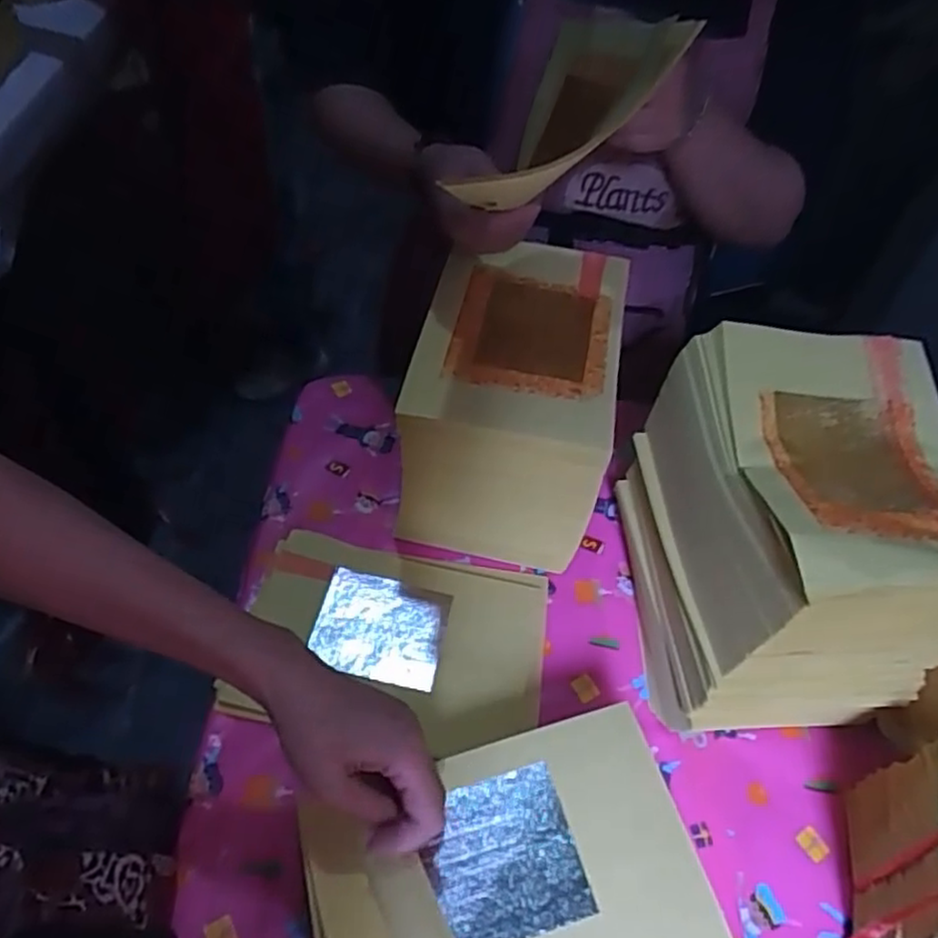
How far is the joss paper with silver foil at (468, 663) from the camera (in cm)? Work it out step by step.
Edges: (249, 609), (541, 665)
Real span ≈ 24.8 cm
Apparent span = √((541 − 249)² + (665 − 609)²) = 297 px
Focal length ≈ 720 px
Depth = focal length × real span ÷ apparent span = 720 × 24.8 ÷ 297 = 60.1 cm
